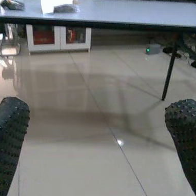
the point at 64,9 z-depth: 80.4 centimeters
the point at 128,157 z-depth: 105.9 centimeters
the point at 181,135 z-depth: 9.4 centimeters
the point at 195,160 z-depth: 8.1 centimeters
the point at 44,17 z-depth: 72.3 centimeters
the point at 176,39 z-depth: 126.5 centimeters
